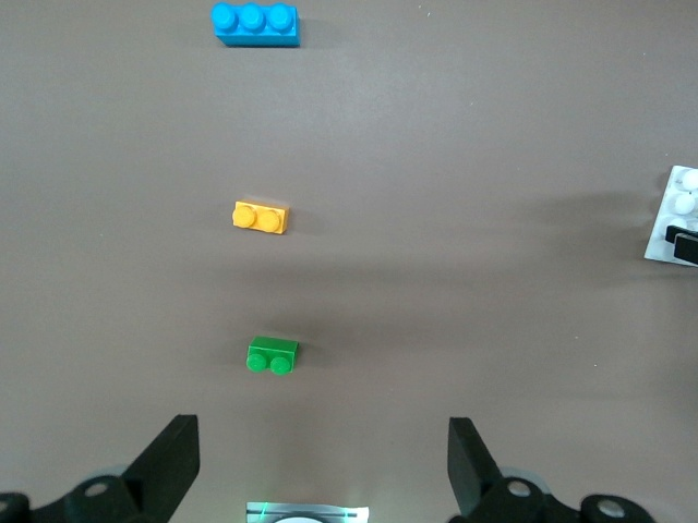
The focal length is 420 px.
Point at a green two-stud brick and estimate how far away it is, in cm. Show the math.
Location: (272, 354)
Opposite edges: (248, 352), (295, 359)
Span in pixels = sqrt((295 - 248)**2 + (359 - 352)**2) = 48 px
True span ~ 6.4 cm
Distance from the camera = focal length * true span / span in pixels = 420 * 6.4 / 48 = 56.0 cm
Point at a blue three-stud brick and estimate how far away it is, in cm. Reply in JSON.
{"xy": [256, 23], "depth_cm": 47.1}
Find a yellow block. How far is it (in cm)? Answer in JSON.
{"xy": [261, 216], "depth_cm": 53.1}
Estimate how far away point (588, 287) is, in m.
0.593
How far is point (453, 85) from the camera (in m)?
0.532
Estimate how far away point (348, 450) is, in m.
0.656
